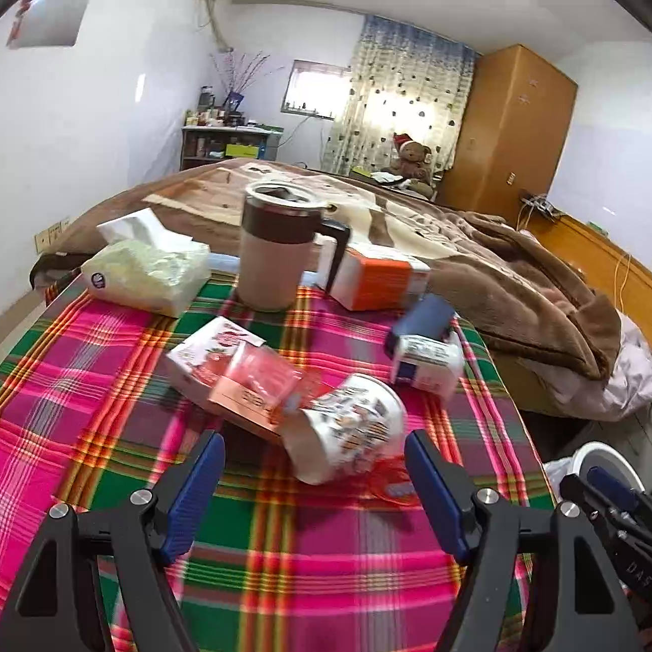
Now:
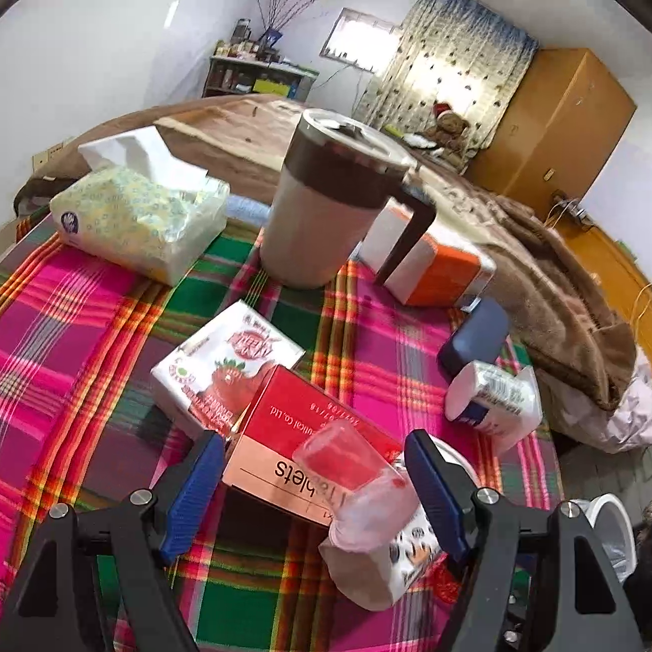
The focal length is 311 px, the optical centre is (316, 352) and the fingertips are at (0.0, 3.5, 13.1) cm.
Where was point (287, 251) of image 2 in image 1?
[253, 285]
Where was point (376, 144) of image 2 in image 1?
[300, 196]
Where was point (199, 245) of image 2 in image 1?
[193, 289]
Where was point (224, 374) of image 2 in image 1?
[213, 356]
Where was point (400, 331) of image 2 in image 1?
[349, 330]
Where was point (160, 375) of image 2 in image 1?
[172, 357]
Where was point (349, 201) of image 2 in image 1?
[286, 241]
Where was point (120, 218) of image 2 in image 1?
[136, 274]
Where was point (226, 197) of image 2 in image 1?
[207, 254]
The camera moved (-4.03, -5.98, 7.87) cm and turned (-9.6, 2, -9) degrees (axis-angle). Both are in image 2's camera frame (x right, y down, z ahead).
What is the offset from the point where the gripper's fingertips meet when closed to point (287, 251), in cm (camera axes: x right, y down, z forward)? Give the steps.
Match in image 1: (253, 285)
Lens distortion: small
Without the rotation = (253, 285) rotated by (9.6, -2, 9) degrees = (254, 217)
Parallax in y = 217 − 251 = -34 px
Pixels from centre = 217 − 352 = -135 px
Depth = (focal length × move down − pixels from centre × move ahead) / parallax = (311 × (-5.98) − (-135) × 7.87) / (-34) = (-1859.78 − (-1062.45)) / (-34) = -797.33 / (-34) = 23.5 cm
Right of the camera ≈ -2.4 cm
Down from the camera ≈ -8.0 cm
From the fingertips = (right, down, depth) − fingertips = (-2.4, -8.0, 23.5) − (0.0, 3.5, 13.1) = (-2.4, -11.5, 10.4) cm
Between the fingers? no
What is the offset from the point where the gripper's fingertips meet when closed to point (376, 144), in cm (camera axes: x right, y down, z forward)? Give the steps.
Match in image 1: (300, 196)
Lens distortion: too large to triangulate
Estimated depth ≈ 17.6 cm
Right of the camera ≈ 4.1 cm
Down from the camera ≈ -14.4 cm
From the fingertips = (right, down, depth) − fingertips = (4.1, -14.4, 17.6) − (0.0, 3.5, 13.1) = (4.1, -17.9, 4.5) cm
Between the fingers? no
